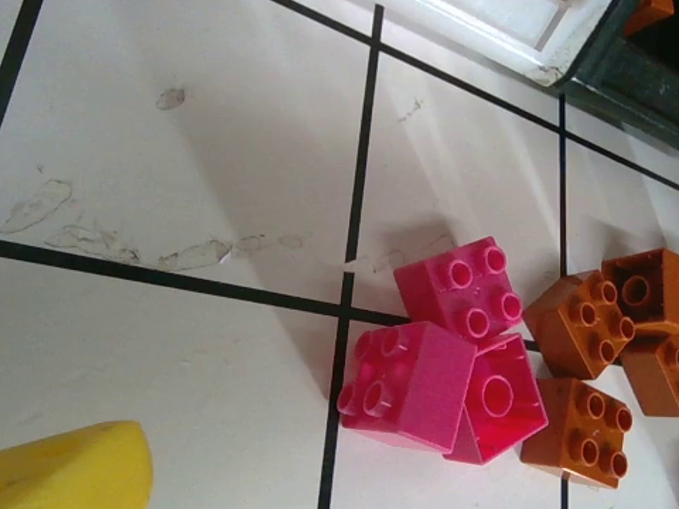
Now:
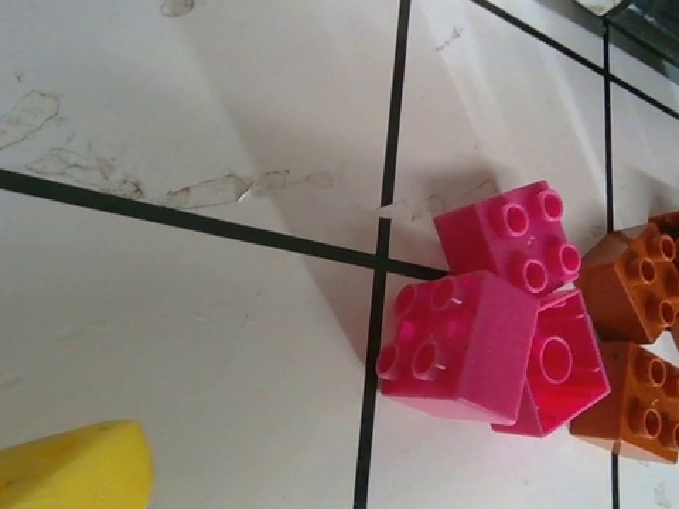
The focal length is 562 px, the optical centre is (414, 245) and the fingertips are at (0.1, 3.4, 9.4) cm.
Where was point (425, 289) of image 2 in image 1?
[378, 336]
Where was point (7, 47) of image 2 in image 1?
[31, 145]
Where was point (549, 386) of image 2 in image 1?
[490, 420]
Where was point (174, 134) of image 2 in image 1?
[166, 209]
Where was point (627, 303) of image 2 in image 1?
[570, 343]
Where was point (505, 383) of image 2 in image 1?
[443, 419]
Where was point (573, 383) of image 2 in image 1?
[513, 417]
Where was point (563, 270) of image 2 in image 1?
[506, 317]
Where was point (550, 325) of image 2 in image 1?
[492, 366]
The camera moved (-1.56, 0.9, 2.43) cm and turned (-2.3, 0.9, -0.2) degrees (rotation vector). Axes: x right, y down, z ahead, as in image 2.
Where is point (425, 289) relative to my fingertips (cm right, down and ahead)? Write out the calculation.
In image 1: (378, 336)
Lens distortion: small
Without the rotation = (378, 336) rotated by (2.3, -0.9, 0.2) degrees = (369, 313)
Disparity in x = 369 − 425 = -56 px
Pixels from centre = 369 − 414 = -45 px
Depth = (focal length × move right − pixels from centre × move ahead) ÷ disparity = (562 × (-1.56) − (-45) × 2.43) ÷ (-56) = (-876.72 − (-109.35)) ÷ (-56) = -767.37 ÷ (-56) = 13.7 cm
Right of the camera = (x − centre x) × depth ÷ focal length = (425 − 414) × 13.7 ÷ 562 = 0.3 cm
Down from the camera = (y − centre y) × depth ÷ focal length = (289 − 245) × 13.7 ÷ 562 = 1.1 cm
From the fingertips = (right, down, depth) − fingertips = (0.3, 1.1, 13.7) − (0.1, 3.4, 9.4) = (0.2, -2.3, 4.3) cm
If I closed now, would that point be between the fingertips? no
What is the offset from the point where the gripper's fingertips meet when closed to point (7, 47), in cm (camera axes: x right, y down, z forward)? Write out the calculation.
In image 1: (31, 145)
Lens distortion: small
Without the rotation = (31, 145) rotated by (2.3, -0.9, 0.2) degrees = (15, 119)
Disparity in y = 119 − 47 = 72 px
Pixels from centre = 119 − 245 = -126 px
Depth = (focal length × move down − pixels from centre × move ahead) ÷ disparity = (562 × 0.9 − (-126) × 2.43) ÷ 72 = (505.8 − (-306.18)) ÷ 72 = 811.98 ÷ 72 = 11.3 cm
Right of the camera = (x − centre x) × depth ÷ focal length = (7 − 414) × 11.3 ÷ 562 = -8.2 cm
Down from the camera = (y − centre y) × depth ÷ focal length = (47 − 245) × 11.3 ÷ 562 = -4.0 cm
From the fingertips = (right, down, depth) − fingertips = (-8.2, -4.0, 11.3) − (0.1, 3.4, 9.4) = (-8.3, -7.4, 1.9) cm
If I closed now, would that point be between the fingertips? no
